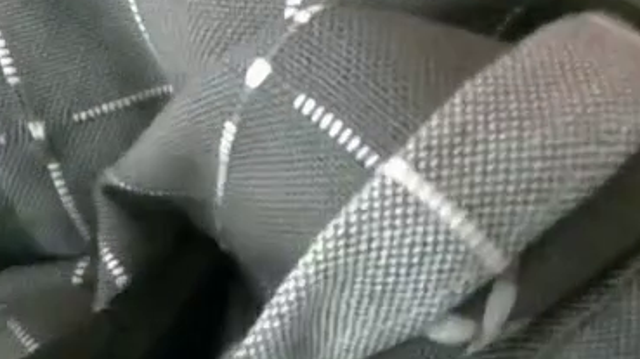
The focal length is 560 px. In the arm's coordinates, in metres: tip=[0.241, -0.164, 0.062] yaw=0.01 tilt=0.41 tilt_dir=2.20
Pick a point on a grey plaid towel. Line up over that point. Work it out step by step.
Grey plaid towel: at (396, 162)
Where the gripper would land: (313, 264)
Error right in the picture ≈ 0.017 m
Error up in the picture ≈ 0.021 m
Picture right, in the arm's axes = (cos(yaw), sin(yaw)) = (cos(0.01), sin(0.01)) = (1.000, 0.010)
Picture up, in the arm's axes = (-sin(yaw), cos(yaw)) = (-0.010, 1.000)
Move = error right × picture right + error up × picture up = 0.017 × (1.000, 0.010) + 0.021 × (-0.010, 1.000) = (0.017, 0.021) m
New position = tip + move = (0.241, -0.164) + (0.017, 0.021) = (0.258, -0.143) m
Length of the move = √(0.017² + 0.021²) = 0.027 m
Lined up before the move (within 0.02 m)? 0.027 ≥ 0.02, so no
